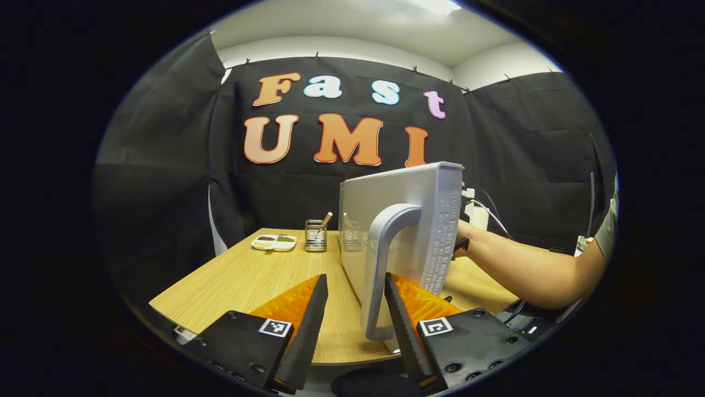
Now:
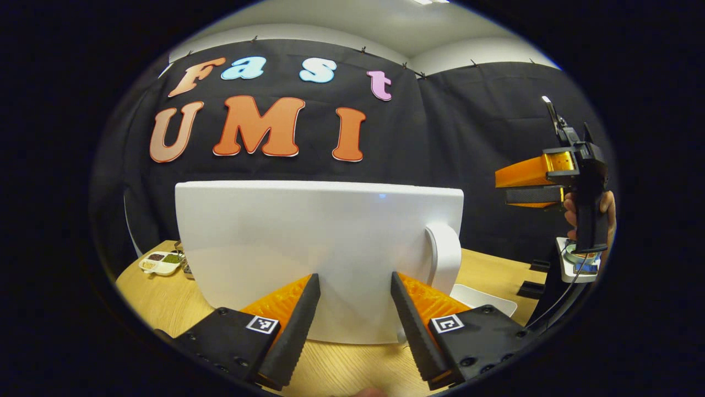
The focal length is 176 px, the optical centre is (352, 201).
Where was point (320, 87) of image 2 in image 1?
[390, 109]
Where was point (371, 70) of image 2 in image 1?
[426, 90]
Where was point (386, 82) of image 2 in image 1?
[440, 102]
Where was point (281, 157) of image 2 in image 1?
[369, 166]
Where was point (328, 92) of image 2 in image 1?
[397, 113]
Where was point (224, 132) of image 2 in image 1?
[323, 143]
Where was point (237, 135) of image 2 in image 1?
[333, 147]
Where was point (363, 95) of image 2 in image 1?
[423, 114]
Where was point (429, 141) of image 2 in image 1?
[477, 153]
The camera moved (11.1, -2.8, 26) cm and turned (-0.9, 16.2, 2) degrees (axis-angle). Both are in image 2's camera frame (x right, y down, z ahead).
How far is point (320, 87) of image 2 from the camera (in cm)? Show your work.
Same point in image 1: (390, 109)
Lens distortion: too large to triangulate
Depth ≈ 68.6 cm
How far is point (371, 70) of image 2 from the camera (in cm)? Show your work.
Same point in image 1: (426, 90)
Lens distortion: too large to triangulate
Depth ≈ 82.0 cm
